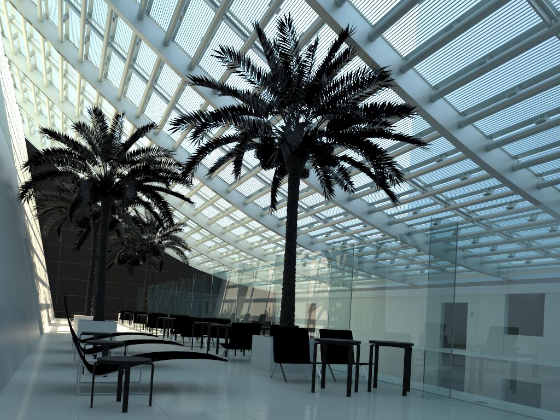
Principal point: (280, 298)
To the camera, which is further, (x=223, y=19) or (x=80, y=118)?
(x=80, y=118)

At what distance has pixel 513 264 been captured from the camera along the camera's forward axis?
625cm

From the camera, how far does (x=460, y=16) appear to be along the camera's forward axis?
898 cm

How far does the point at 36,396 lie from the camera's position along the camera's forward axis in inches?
212

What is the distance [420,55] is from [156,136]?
13.3 metres

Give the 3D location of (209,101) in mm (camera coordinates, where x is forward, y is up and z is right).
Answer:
(14955, 6171, -2204)

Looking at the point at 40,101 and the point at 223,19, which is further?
the point at 40,101

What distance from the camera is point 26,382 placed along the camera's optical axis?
6254 millimetres

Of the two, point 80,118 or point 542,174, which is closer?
point 542,174

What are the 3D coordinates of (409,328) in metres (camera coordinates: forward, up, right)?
(8.05, -0.51, 2.18)

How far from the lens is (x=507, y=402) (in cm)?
619

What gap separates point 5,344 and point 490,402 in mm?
6697

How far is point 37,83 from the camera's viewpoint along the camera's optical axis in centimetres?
2378

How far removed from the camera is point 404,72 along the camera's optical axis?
33.9 ft

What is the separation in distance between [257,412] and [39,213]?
17.2 meters

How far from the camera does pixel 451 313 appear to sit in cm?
715

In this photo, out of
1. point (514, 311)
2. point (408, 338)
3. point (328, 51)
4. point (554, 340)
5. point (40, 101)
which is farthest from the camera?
point (40, 101)

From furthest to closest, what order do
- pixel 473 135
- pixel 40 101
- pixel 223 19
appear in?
pixel 40 101 > pixel 223 19 > pixel 473 135

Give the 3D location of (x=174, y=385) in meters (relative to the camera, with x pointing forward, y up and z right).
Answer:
(6.71, -1.23, -1.49)

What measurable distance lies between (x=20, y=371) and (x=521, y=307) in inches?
282

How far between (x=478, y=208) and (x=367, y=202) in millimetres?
3915

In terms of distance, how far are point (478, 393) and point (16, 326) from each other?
25.2ft

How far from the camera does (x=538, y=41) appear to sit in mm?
8265
